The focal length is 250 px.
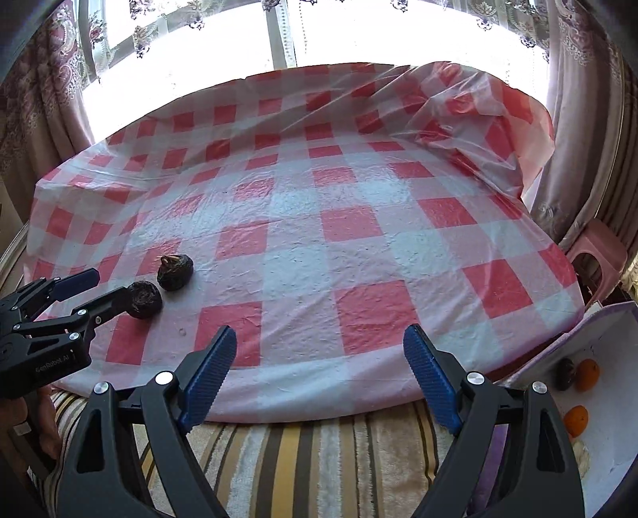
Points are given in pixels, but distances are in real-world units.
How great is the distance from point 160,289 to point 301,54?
67.6 cm

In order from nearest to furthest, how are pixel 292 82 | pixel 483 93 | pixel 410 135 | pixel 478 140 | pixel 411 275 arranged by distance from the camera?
pixel 411 275, pixel 483 93, pixel 478 140, pixel 410 135, pixel 292 82

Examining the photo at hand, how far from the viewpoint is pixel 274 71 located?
0.451 metres

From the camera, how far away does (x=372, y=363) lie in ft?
0.479

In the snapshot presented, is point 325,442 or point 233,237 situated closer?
point 325,442

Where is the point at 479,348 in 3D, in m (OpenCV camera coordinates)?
(0.111, 0.059, 0.139)

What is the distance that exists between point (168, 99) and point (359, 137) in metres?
0.557

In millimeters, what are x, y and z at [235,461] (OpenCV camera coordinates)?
(-49, 112, 100)

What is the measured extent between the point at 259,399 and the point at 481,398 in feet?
0.415

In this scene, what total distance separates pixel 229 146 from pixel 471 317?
53.9 cm

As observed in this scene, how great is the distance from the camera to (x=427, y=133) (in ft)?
1.236

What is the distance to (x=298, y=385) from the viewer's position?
0.140 metres

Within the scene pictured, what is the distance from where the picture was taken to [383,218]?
9.73 inches

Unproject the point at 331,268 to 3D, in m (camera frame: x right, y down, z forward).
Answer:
(0.009, 0.003, 0.208)

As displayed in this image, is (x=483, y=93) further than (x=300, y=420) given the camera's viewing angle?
Yes

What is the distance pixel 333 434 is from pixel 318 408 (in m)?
0.020

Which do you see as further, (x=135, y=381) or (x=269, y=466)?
(x=135, y=381)

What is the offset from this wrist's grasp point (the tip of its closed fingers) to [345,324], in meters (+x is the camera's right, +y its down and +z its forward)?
(0.017, 0.006, 0.040)

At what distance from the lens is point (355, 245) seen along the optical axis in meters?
0.224

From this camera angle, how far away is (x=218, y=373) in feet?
0.290

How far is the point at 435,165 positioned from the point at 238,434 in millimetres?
407

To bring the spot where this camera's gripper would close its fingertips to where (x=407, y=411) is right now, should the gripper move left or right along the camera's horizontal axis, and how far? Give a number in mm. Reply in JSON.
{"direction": "right", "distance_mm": 56}

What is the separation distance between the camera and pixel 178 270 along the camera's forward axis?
0.200 m

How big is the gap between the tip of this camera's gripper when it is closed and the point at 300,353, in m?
0.039

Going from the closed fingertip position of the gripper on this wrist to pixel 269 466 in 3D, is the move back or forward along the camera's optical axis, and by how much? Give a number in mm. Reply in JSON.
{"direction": "back", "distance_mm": 30}

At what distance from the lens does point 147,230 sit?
0.300 meters

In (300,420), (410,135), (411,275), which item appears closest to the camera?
(300,420)
